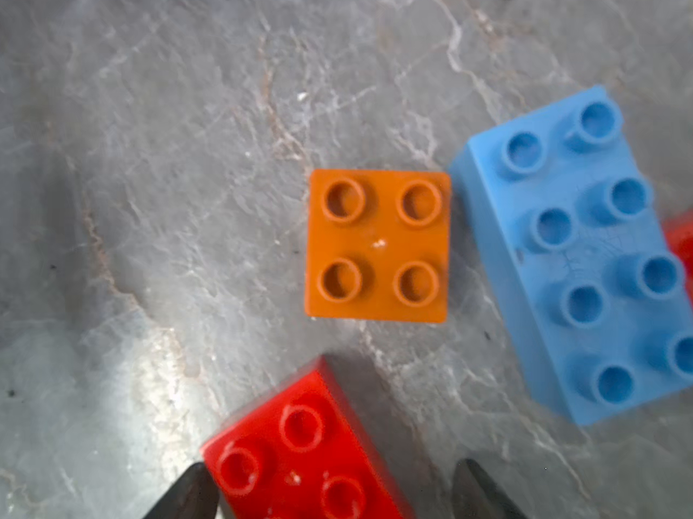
Q: A box must be placed so both the red two-by-three lego brick @ (321, 512) and the blue brick @ (585, 271) are to its left in the image. Which one should it sit just beside, the red two-by-three lego brick @ (321, 512) or the blue brick @ (585, 271)?
A. the blue brick B. the red two-by-three lego brick
A: A. the blue brick
Q: As the camera sees it, on which side, right or left, is the orange brick @ (379, 213) free to be touched without a sideways swipe also catching the blue brick @ (585, 271)?
A. left B. right
A: A. left
Q: Tearing strips off a print of this image starting at its bottom, which of the red two-by-three lego brick @ (321, 512) or the orange brick @ (379, 213) is torn away first?
A. the red two-by-three lego brick B. the orange brick
A: A. the red two-by-three lego brick
